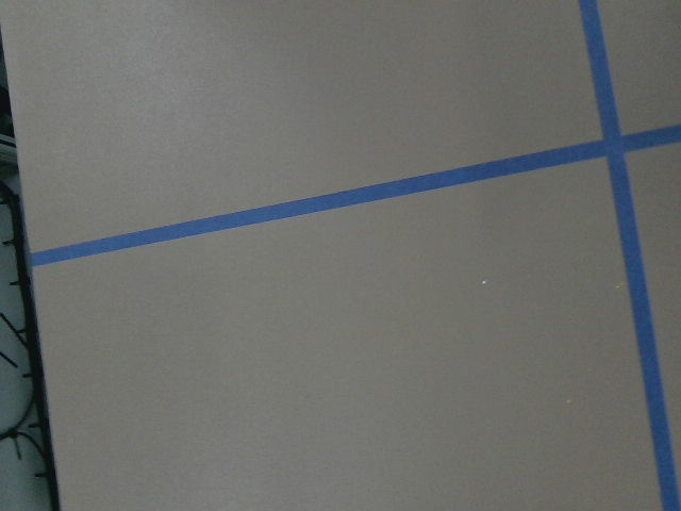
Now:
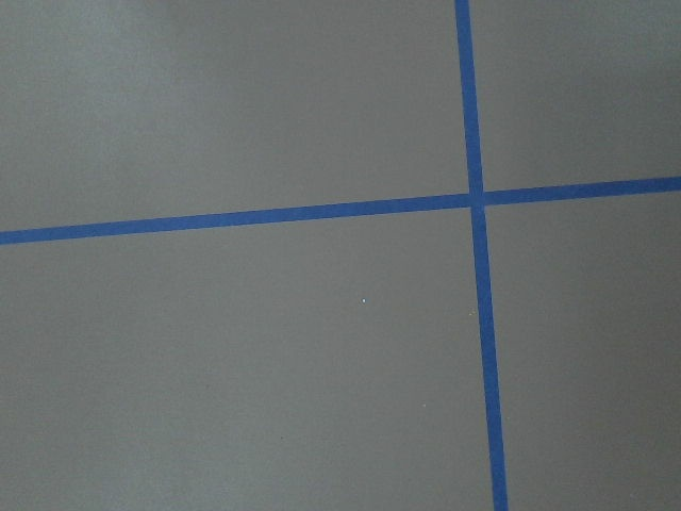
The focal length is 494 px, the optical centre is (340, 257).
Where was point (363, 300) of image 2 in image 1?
[484, 282]
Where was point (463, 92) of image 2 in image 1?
[583, 19]
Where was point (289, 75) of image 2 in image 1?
[369, 28]
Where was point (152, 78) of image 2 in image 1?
[213, 54]
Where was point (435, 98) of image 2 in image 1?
[549, 32]
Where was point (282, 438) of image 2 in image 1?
[403, 449]
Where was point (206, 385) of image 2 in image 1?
[310, 395]
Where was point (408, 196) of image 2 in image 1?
[526, 153]
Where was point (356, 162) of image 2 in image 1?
[460, 120]
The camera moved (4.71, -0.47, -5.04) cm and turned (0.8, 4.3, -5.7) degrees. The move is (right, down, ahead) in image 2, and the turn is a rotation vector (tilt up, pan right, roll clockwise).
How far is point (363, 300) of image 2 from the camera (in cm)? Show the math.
In image 1: (484, 282)
Lens distortion: small
With the camera's turn undone = (484, 282) rotated by (-0.8, -4.3, 5.7) degrees = (441, 301)
Disparity in x = 441 − 363 = 78 px
Pixels from centre = 441 − 340 = 101 px
Depth = (focal length × move right − pixels from centre × move ahead) / disparity = (494 × 4.71 − 101 × (-5.04)) / 78 = (2326.74 − (-509.04)) / 78 = 2835.78 / 78 = 36.4 cm
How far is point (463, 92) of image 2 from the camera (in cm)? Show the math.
In image 1: (583, 19)
Lens distortion: small
With the camera's turn undone = (583, 19) rotated by (-0.8, -4.3, 5.7) degrees = (558, 58)
Disparity in x = 558 − 463 = 95 px
Pixels from centre = 558 − 340 = 218 px
Depth = (focal length × move right − pixels from centre × move ahead) / disparity = (494 × 4.71 − 218 × (-5.04)) / 95 = (2326.74 − (-1098.72)) / 95 = 3425.46 / 95 = 36.1 cm
